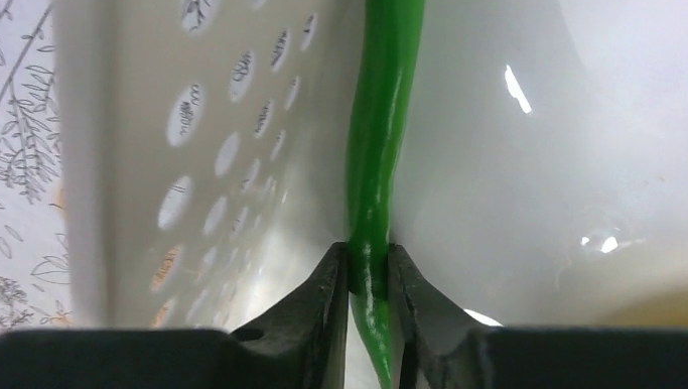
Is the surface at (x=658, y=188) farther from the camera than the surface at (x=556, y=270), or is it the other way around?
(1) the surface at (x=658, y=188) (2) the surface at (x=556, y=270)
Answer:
2
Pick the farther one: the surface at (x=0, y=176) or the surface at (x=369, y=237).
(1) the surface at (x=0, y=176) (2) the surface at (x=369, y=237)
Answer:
1
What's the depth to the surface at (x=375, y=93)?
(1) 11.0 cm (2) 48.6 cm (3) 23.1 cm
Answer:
1
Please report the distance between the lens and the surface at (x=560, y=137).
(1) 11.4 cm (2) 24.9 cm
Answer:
1
